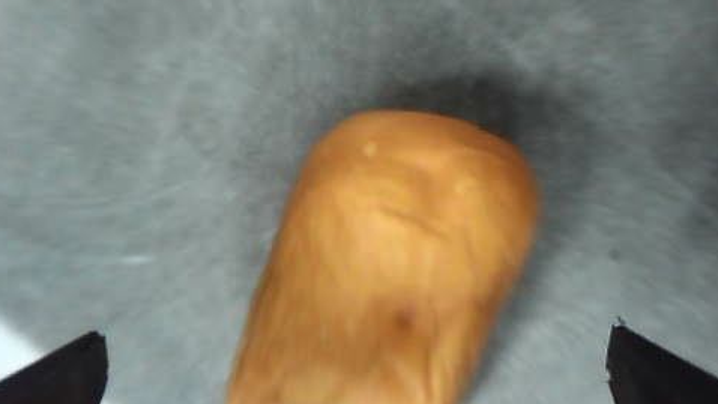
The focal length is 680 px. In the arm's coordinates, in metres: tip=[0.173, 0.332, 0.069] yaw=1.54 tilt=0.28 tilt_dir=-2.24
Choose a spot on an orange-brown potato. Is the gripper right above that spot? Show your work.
Orange-brown potato: pixel (382, 305)
Spot straight below the gripper: (361, 352)
Offset right in the image ≈ 0.005 m
Offset up in the image ≈ 0.012 m
Image right, in the arm's axes = (cos(yaw), sin(yaw)) = (cos(1.54), sin(1.54)) = (0.031, 1.000)
Image up, in the arm's axes = (-sin(yaw), cos(yaw)) = (-1.000, 0.031)
Move = offset right × image right + offset up × image up = 0.005 × (0.031, 1.000) + 0.012 × (-1.000, 0.031) = (-0.012, 0.005) m
Target = tip + move = (0.173, 0.332) + (-0.012, 0.005) = (0.161, 0.337) m
Length of the move = √((-0.012)² + 0.005²) = 0.013 m
Lined up (within 0.02 m)? 0.013 < 0.02, so yes
